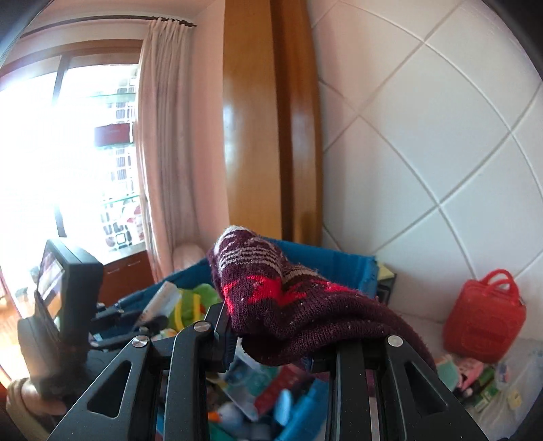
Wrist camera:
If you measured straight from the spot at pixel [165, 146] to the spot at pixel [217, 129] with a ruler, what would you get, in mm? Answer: 331 mm.
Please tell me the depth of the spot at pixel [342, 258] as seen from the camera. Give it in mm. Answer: 539 mm.
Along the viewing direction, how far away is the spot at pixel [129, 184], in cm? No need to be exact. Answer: 114 cm.
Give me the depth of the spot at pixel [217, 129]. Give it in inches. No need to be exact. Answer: 42 in.
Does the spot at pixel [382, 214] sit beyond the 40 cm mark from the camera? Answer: Yes.
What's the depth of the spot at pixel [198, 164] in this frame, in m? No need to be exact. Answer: 1.24 m.
